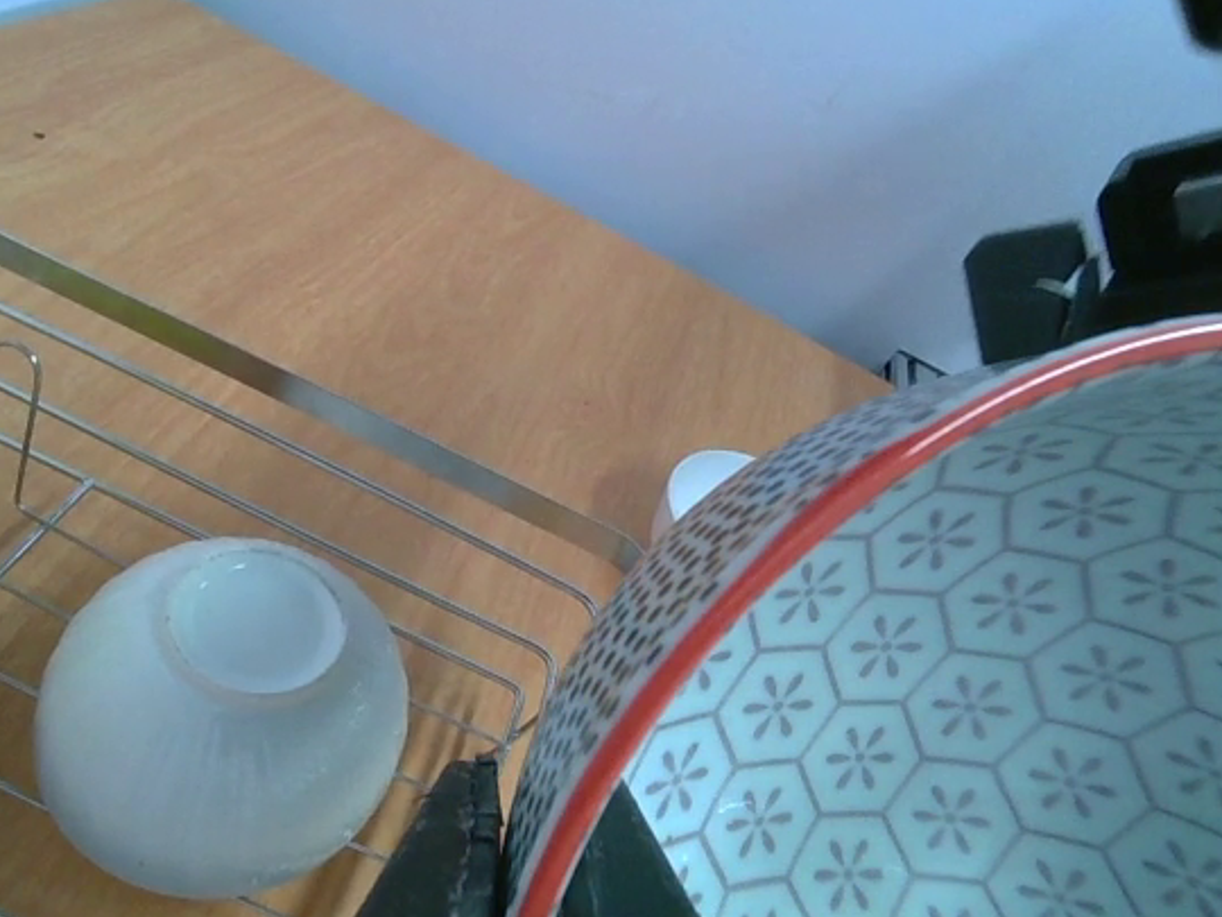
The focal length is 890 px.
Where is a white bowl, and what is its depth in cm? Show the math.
Position in the image: (225, 703)
Edges: (37, 718), (406, 718)
Span in pixels = 406 - 37 = 369 px
Physical span: about 10.8 cm
Distance = focal length * physical span / span in pixels = 890 * 10.8 / 369 = 26.0 cm
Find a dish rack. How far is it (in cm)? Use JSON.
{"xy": [55, 499], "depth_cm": 36.8}
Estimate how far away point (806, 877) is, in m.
0.12
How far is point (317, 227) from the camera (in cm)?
57.7
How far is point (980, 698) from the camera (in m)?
0.12
